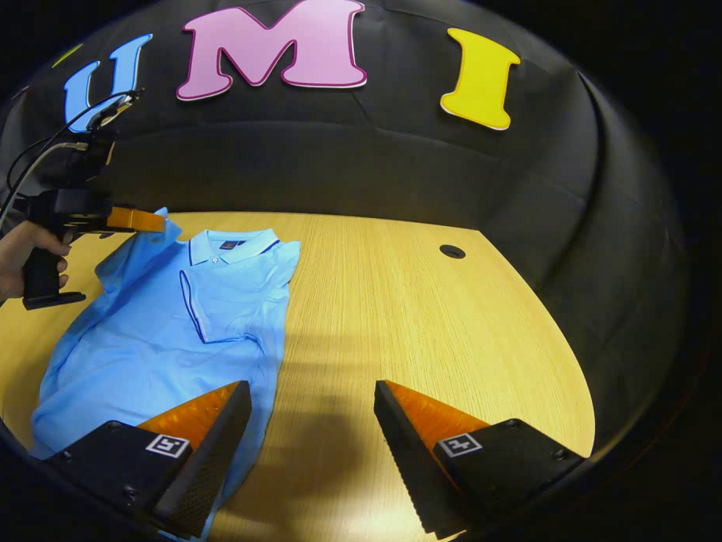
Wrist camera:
measured distance the wooden table at (421,316) to the sleeve at (138,250) (cm)	40.4
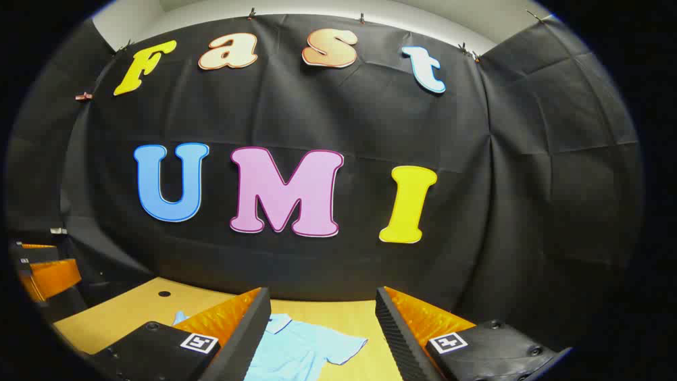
measured distance pixel (312,209) to the sleeve at (343,348) (cm)	49.6
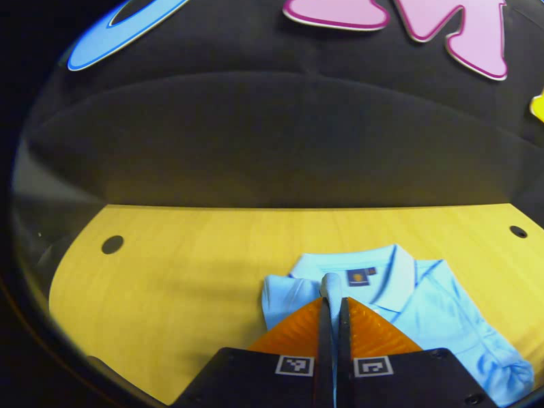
measured distance pixel (427,78) to the collar at (398,283) (cm)	29.4
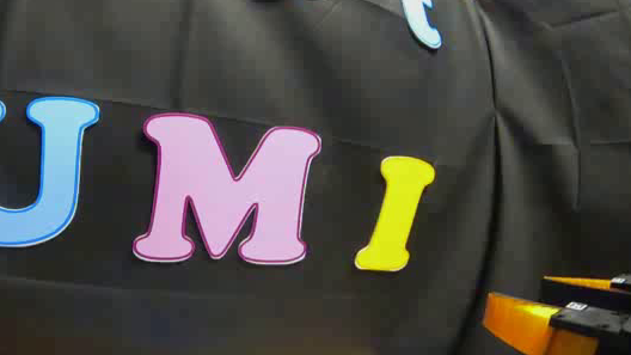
measured distance pixel (445,54) to pixel (319,172) (cm)	60.1
